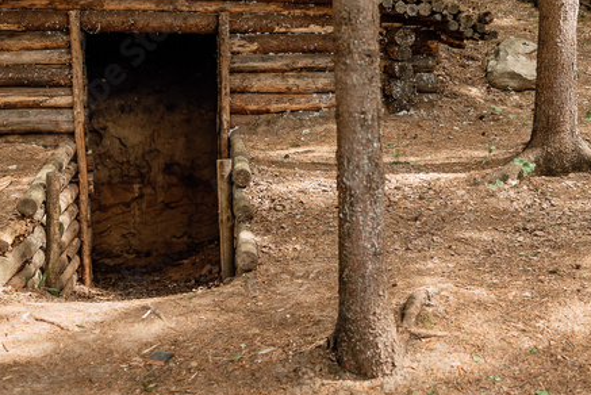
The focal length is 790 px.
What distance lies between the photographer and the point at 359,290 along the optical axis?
433 cm

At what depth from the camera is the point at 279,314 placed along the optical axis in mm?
5591

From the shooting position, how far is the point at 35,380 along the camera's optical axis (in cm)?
497

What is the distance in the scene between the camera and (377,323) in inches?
173

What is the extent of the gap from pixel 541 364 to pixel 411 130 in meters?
5.21

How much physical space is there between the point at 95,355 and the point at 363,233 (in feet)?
6.83

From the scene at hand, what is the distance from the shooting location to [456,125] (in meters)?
9.67

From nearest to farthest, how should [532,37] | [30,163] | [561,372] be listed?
[561,372] → [30,163] → [532,37]

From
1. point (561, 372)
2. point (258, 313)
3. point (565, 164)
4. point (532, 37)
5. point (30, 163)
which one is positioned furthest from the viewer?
point (532, 37)

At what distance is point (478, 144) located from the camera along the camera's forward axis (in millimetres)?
8950

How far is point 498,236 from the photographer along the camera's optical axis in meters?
6.61

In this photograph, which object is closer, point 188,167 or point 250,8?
point 250,8

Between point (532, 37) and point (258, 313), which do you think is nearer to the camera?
point (258, 313)

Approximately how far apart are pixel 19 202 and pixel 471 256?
4276 mm

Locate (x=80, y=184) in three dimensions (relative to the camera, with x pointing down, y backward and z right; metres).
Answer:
(-0.18, -9.84, -2.50)

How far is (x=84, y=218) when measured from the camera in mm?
9953

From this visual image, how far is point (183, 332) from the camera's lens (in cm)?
552

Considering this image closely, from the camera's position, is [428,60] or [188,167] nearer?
[428,60]

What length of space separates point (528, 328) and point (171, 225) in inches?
311

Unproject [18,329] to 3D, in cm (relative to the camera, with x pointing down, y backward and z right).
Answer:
(87, -578, -184)

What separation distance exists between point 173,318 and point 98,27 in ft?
16.4

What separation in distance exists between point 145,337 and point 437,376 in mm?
2050

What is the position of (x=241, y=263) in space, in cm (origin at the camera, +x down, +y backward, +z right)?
(54, -683, -43)
